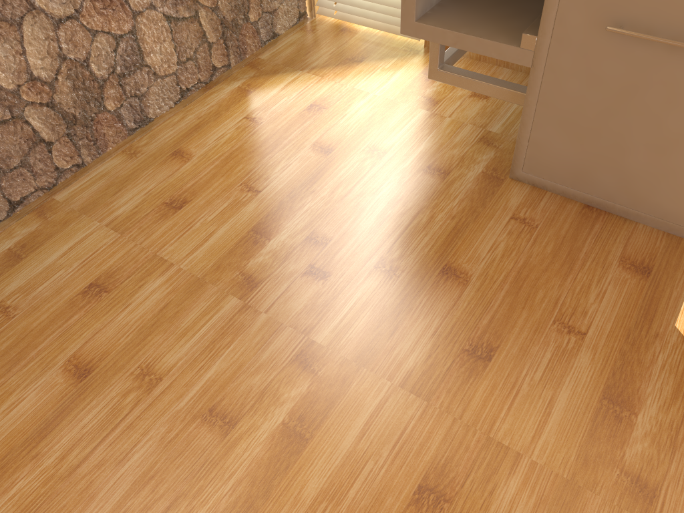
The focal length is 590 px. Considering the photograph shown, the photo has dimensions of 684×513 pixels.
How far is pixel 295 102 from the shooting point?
1790 mm

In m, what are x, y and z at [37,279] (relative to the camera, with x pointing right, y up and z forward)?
(-0.69, -0.05, 1.34)

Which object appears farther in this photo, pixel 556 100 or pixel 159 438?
pixel 556 100

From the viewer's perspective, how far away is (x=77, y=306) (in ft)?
4.20

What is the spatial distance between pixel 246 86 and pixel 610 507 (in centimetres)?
150

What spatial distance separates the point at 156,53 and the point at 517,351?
1233mm

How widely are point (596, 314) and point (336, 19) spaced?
1.48m

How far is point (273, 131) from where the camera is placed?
5.55ft

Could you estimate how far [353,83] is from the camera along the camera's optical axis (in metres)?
1.85

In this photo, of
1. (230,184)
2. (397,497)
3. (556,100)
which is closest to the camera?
(397,497)

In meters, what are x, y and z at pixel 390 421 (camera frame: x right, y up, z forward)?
(0.09, -0.30, 1.06)

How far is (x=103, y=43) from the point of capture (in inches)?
58.5

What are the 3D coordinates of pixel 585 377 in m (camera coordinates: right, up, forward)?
(0.45, -0.23, 1.10)

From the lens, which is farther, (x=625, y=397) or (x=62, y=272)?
(x=62, y=272)

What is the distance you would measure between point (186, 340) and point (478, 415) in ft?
1.93

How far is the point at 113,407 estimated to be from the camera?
3.63 ft

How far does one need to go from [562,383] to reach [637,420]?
0.13 meters

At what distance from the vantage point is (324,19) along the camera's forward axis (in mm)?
2164

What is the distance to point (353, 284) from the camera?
1283 millimetres

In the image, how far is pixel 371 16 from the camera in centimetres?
203

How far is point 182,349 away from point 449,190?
0.75m

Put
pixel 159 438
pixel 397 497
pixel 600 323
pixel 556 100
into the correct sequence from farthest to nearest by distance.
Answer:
pixel 556 100 > pixel 600 323 > pixel 159 438 > pixel 397 497

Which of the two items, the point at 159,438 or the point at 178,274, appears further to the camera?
the point at 178,274
